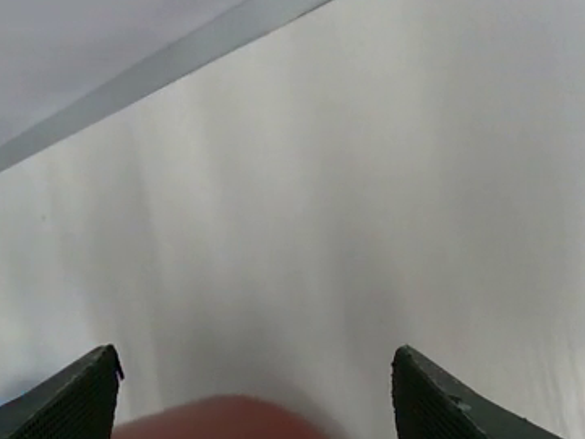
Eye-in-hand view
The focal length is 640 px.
At what distance from the camera does point x=580, y=362 appear?
234 millimeters

what depth is point x=198, y=175 at
344 millimeters

Of point x=149, y=72 and point x=567, y=114, which one is farther from the camera?
point x=149, y=72

Point x=391, y=290 or point x=563, y=138: which one is nearer the camera?
point x=563, y=138

